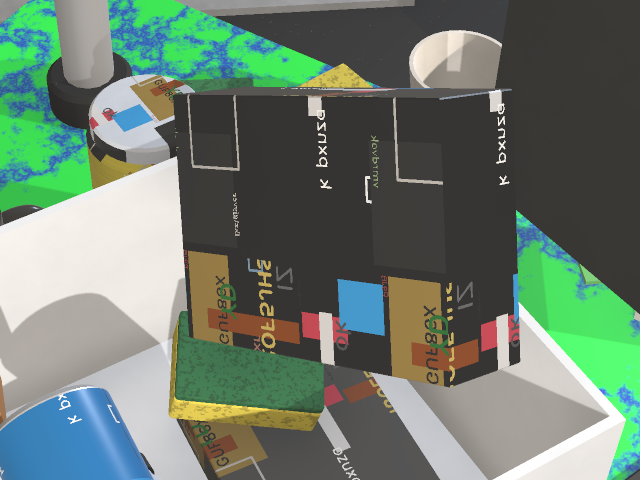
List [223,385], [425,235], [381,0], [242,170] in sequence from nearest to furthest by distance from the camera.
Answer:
[425,235]
[242,170]
[223,385]
[381,0]

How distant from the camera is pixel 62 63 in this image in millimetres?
1141

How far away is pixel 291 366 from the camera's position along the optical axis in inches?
35.97

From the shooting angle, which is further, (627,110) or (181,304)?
(181,304)

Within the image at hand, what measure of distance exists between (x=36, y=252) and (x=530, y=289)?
1.239 feet

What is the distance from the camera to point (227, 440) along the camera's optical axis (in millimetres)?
923

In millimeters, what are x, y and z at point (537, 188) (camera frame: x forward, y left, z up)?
(942, -143, 34)

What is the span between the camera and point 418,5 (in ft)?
9.159

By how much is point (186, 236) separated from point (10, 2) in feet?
6.500

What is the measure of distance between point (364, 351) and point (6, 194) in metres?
0.433

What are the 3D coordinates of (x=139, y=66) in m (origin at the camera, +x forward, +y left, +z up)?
(1.215, 0.153, 0.147)

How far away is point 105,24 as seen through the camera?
3.642 ft

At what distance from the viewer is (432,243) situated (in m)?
0.736

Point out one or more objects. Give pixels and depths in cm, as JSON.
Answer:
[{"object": "box", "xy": [353, 226], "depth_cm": 77.3}]

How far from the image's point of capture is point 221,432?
0.927 m

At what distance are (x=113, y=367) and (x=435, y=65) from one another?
13.55 inches

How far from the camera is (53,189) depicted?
111.5 centimetres

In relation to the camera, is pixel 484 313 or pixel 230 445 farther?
pixel 230 445
